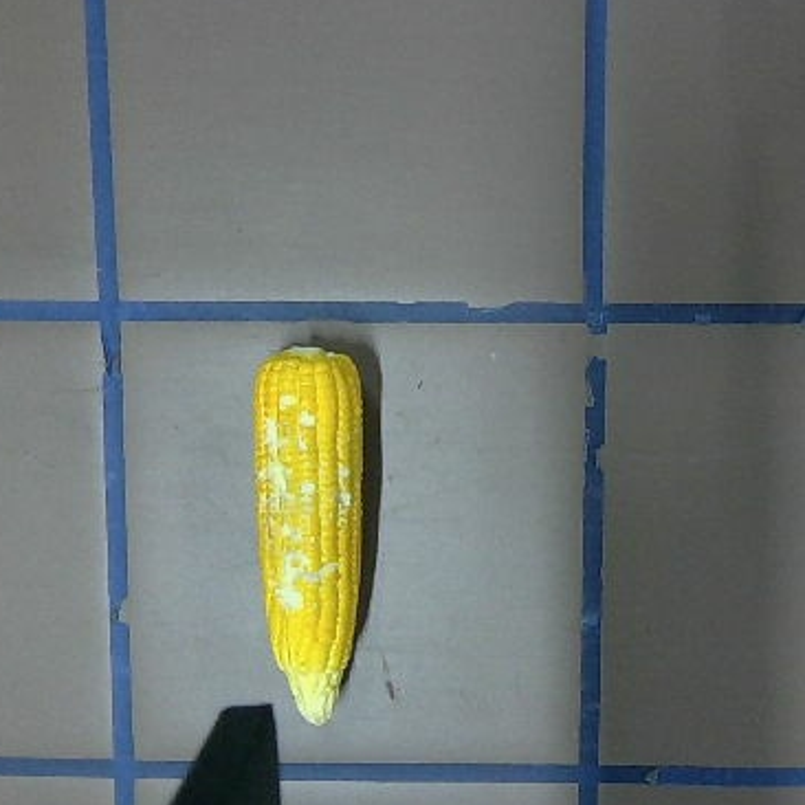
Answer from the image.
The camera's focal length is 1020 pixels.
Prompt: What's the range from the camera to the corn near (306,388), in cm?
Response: It's roughly 46 centimeters from the lens.

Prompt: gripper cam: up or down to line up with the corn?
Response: The answer is up.

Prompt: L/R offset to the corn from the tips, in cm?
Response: Best guess: 10 centimeters to the left.

